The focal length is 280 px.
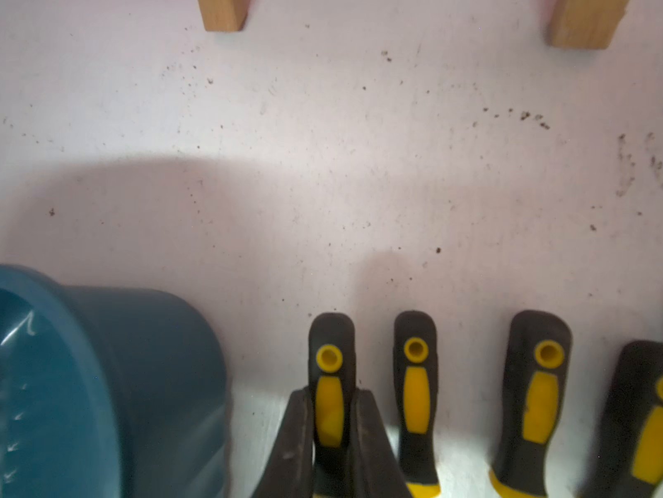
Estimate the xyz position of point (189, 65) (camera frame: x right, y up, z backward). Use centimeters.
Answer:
(-7.3, 8.8, -14.6)

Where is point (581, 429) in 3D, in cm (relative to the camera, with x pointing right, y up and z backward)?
(9.0, -6.0, -9.7)

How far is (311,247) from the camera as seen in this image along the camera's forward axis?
0.12 m

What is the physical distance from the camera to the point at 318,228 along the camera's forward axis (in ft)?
0.41

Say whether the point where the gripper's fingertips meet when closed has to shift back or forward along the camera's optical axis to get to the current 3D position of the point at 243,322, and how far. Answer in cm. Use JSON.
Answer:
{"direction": "forward", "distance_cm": 3.3}

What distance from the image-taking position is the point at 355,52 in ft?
0.41

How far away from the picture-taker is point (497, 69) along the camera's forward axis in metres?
0.11

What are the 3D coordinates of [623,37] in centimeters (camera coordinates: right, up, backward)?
(11.2, 7.5, -10.4)

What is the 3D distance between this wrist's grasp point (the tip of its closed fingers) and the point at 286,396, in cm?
3.5

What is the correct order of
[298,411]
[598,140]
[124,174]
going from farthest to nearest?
[124,174] > [598,140] > [298,411]

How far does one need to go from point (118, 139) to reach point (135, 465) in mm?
148

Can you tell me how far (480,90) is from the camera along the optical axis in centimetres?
11.3

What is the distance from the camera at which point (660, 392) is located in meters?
0.08

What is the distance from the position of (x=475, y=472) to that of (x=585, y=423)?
4.2cm

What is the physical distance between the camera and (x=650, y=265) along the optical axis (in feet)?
0.32

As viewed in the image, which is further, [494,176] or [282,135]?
[282,135]

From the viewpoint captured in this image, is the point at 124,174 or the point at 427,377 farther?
the point at 124,174

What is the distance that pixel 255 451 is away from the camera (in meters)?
0.12

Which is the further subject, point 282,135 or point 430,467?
point 282,135

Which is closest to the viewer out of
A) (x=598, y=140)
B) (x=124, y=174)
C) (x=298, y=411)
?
(x=298, y=411)

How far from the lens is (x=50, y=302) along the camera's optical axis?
0.248 feet

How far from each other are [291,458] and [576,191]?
5.02 inches

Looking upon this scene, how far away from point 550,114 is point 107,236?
0.696ft

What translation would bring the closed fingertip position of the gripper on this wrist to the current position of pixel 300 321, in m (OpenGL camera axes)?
(-0.017, 0.021, -0.027)

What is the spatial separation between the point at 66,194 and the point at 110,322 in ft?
0.39

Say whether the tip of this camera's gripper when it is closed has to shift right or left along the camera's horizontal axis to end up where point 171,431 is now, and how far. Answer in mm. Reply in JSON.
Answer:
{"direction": "left", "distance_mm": 53}

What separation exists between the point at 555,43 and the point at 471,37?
3.1cm
